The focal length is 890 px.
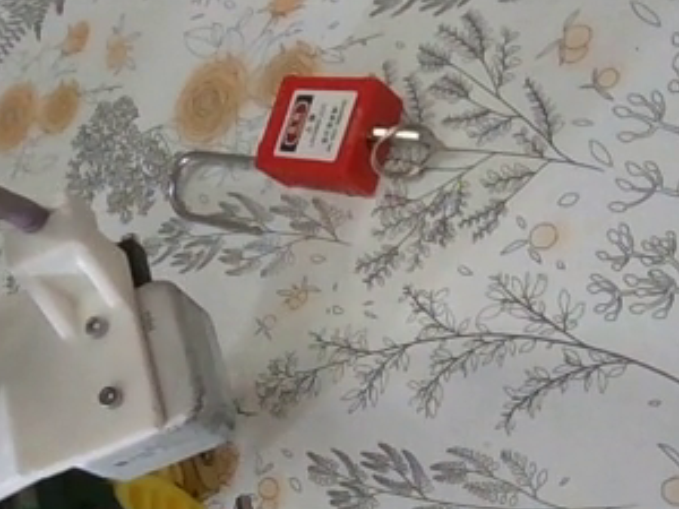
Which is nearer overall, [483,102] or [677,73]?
[677,73]

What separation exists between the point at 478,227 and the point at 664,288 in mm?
65

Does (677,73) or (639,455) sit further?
(677,73)

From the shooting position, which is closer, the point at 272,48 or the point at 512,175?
the point at 512,175

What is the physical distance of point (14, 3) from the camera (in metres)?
0.515

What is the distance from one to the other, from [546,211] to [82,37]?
28.3 centimetres

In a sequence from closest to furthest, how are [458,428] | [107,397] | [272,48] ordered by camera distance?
1. [107,397]
2. [458,428]
3. [272,48]

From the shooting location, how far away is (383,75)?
35.0 cm

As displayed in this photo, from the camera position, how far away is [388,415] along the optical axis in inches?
11.87

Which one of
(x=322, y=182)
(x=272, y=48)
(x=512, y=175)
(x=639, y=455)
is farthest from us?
(x=272, y=48)

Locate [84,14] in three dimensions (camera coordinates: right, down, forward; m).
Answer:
(-0.135, -0.126, 0.472)

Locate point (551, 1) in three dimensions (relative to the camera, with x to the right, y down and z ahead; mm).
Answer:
(72, -86, 321)

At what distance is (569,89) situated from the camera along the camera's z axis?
30.6cm

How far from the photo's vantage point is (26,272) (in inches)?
8.33

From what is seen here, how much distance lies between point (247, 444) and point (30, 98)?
25.2cm

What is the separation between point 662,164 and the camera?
0.922 feet

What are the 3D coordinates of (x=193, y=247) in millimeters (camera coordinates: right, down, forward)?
(-62, -3, 376)

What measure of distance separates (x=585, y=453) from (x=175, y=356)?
12.7cm

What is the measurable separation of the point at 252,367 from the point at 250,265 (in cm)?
4.3

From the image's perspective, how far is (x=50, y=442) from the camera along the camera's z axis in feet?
0.697

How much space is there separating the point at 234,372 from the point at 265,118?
0.108 m

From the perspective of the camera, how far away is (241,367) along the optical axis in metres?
0.341

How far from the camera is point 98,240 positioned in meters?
0.216
